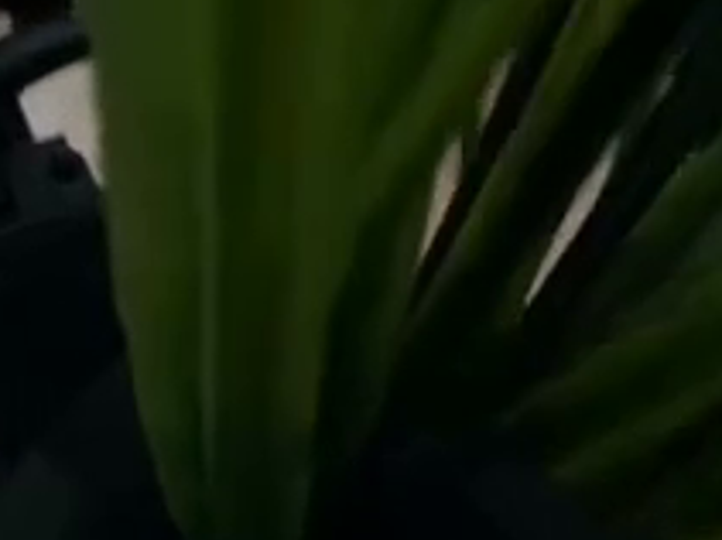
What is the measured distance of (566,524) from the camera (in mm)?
71

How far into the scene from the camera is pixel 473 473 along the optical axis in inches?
3.02

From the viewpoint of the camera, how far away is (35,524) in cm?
6.4

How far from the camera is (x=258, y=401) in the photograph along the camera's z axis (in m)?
0.074

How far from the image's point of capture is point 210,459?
74 mm

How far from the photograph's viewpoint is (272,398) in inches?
2.91

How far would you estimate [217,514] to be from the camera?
0.247 feet
